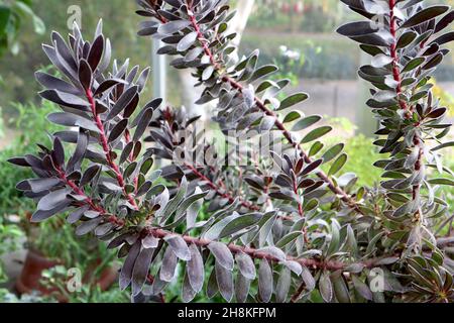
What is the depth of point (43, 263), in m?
1.106
